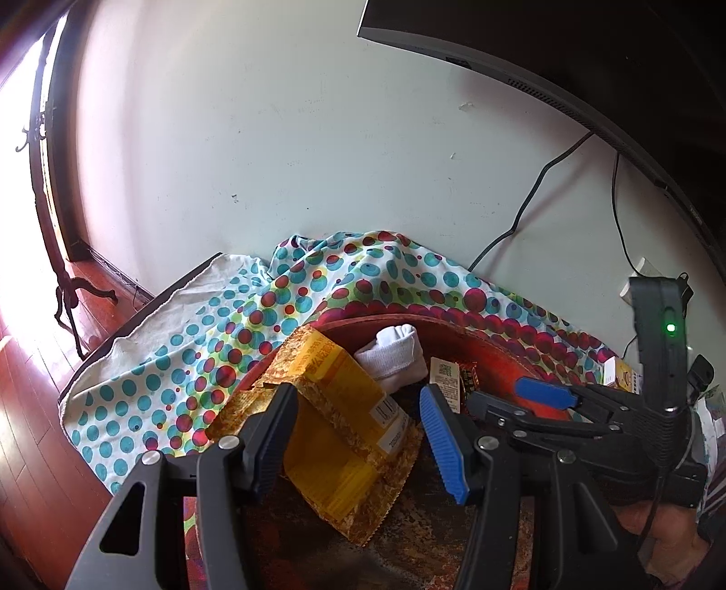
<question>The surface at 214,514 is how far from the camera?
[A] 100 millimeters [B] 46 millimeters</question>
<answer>B</answer>
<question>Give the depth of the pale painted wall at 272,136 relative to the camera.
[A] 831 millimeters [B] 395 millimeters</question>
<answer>B</answer>
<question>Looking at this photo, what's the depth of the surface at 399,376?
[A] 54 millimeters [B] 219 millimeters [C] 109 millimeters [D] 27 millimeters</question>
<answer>B</answer>
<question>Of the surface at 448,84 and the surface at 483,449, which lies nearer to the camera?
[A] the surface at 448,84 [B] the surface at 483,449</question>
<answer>B</answer>
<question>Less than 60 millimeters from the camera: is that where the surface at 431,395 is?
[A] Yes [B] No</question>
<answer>B</answer>
